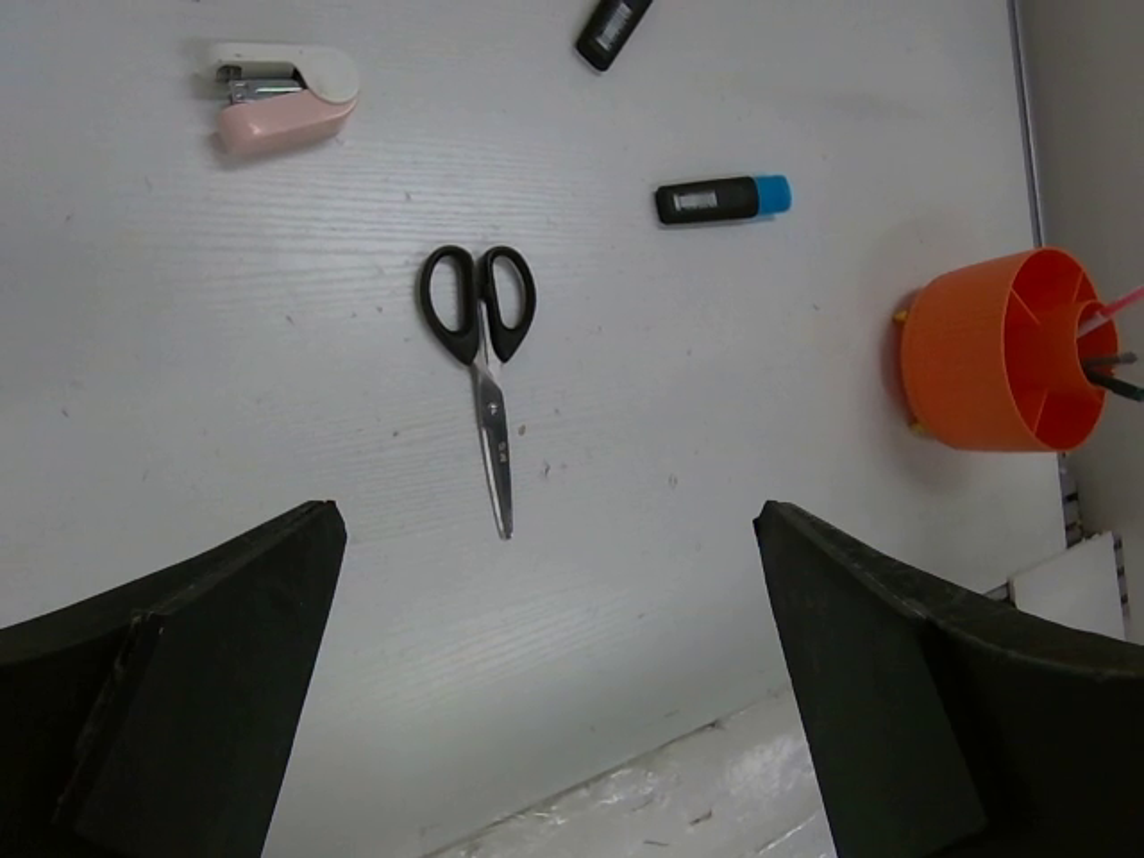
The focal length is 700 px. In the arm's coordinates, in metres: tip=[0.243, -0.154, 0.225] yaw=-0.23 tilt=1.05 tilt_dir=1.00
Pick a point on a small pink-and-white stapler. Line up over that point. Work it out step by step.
Small pink-and-white stapler: pixel (292, 90)
Where the gripper would land: (344, 500)
Gap right in the image ≈ -0.031 m
Gap up in the image ≈ 0.184 m
Image right, in the arm's axes = (cos(yaw), sin(yaw)) = (cos(-0.23), sin(-0.23)) = (0.974, -0.228)
Image up, in the arm's axes = (-sin(yaw), cos(yaw)) = (0.228, 0.974)
Move = gap right × image right + gap up × image up = -0.031 × (0.974, -0.228) + 0.184 × (0.228, 0.974) = (0.012, 0.186) m
Goal = tip + move = (0.243, -0.154) + (0.012, 0.186) = (0.255, 0.032) m
Length of the move = √(0.012² + 0.186²) = 0.186 m
Lined up to begin with (within 0.02 m)? 0.186 ≥ 0.02, so no
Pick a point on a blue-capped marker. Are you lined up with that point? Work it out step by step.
Blue-capped marker: pixel (740, 197)
Where the gripper would land: (344, 500)
Gap right in the image ≈ 0.242 m
Gap up in the image ≈ 0.191 m
Image right, in the arm's axes = (cos(yaw), sin(yaw)) = (cos(-0.23), sin(-0.23)) = (0.974, -0.228)
Image up, in the arm's axes = (-sin(yaw), cos(yaw)) = (0.228, 0.974)
Move = gap right × image right + gap up × image up = 0.242 × (0.974, -0.228) + 0.191 × (0.228, 0.974) = (0.279, 0.131) m
Goal = tip + move = (0.243, -0.154) + (0.279, 0.131) = (0.522, -0.023) m
Length of the move = √(0.279² + 0.131²) = 0.308 m
Lined up (within 0.02 m)? 0.308 ≥ 0.02, so no
